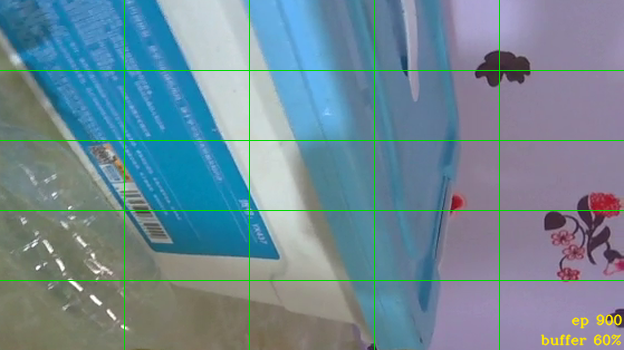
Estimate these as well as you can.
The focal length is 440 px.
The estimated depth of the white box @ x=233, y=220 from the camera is 0.228 m.
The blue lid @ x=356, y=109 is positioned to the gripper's right.
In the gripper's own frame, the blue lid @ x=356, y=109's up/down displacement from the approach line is 0.027 m up.
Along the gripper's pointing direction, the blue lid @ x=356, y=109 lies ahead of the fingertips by 0.085 m.
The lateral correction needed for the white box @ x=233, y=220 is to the left.
